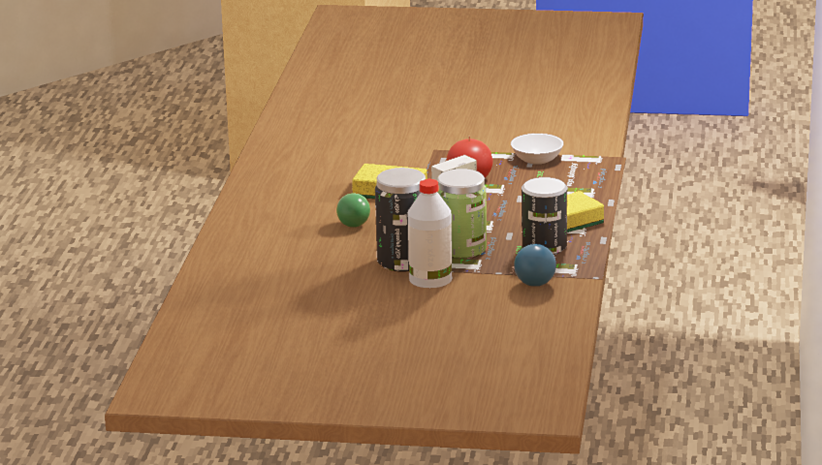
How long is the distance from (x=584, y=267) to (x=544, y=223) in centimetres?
9.7

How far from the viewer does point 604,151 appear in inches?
172.99

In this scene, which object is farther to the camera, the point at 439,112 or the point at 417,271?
the point at 439,112

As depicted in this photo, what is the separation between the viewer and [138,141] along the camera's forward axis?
6.496 m

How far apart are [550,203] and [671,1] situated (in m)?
2.617

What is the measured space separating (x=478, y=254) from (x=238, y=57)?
222.3 cm

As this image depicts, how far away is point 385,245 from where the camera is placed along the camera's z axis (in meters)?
3.934

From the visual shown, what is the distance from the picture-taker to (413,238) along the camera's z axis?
3.868 metres

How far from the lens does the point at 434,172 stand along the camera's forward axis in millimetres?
4103

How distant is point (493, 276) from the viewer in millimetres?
3926

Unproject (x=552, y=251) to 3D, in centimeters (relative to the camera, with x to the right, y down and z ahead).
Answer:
(22.9, 3.1, 398.6)

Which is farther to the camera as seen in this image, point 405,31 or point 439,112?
point 405,31

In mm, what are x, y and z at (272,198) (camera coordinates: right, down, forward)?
(-238, -59, 4233)

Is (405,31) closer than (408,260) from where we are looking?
No

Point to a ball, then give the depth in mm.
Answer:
(535, 264), 3849 mm

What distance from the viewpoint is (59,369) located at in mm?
5307

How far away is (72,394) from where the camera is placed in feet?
17.058

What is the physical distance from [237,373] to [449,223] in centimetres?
45.1
